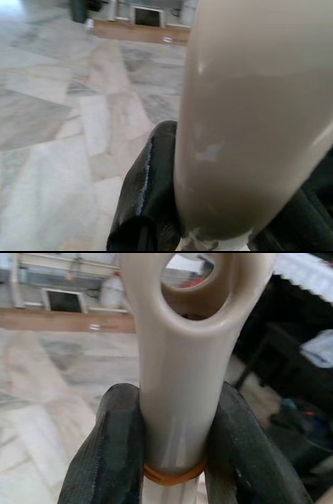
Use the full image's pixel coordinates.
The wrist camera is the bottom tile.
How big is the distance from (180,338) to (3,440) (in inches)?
41.65

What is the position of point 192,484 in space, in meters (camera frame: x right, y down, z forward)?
(0.008, 0.034, 0.092)

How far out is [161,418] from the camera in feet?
0.237

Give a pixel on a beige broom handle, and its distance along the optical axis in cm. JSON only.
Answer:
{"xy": [182, 353], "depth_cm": 6.0}

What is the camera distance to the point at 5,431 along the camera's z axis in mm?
959

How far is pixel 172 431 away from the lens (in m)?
0.074

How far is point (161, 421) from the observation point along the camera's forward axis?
73mm

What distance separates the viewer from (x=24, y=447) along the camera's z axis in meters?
0.938

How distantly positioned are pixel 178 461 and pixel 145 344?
37 millimetres

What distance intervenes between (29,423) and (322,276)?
1412 mm

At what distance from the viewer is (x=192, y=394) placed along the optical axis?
6.7 cm

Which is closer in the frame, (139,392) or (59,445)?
(139,392)

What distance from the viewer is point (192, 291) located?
0.232 ft

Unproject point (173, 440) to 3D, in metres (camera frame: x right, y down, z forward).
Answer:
(0.002, 0.016, 0.076)

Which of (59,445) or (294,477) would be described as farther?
(59,445)

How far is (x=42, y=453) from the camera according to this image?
3.107ft

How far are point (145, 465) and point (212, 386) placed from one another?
0.035 metres

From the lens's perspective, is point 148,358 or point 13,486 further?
point 13,486
